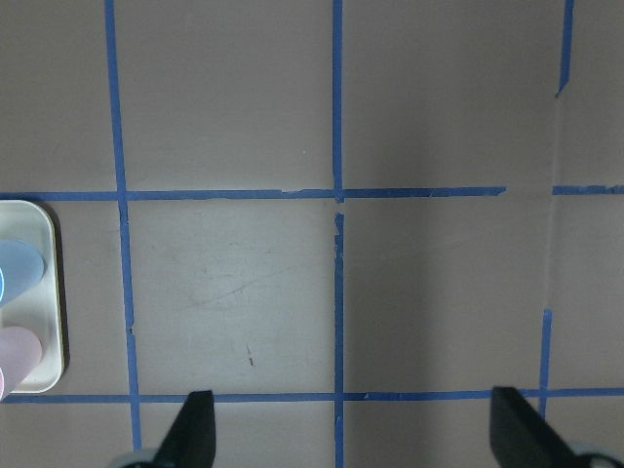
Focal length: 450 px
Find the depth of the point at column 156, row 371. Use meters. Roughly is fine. 0.53m.
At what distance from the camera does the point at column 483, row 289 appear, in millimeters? 518mm.
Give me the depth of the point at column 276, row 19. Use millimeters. 478mm.
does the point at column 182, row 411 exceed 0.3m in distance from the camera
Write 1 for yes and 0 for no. 0
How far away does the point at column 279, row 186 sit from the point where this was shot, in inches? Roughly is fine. 20in.
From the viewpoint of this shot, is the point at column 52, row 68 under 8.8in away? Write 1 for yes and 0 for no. 0
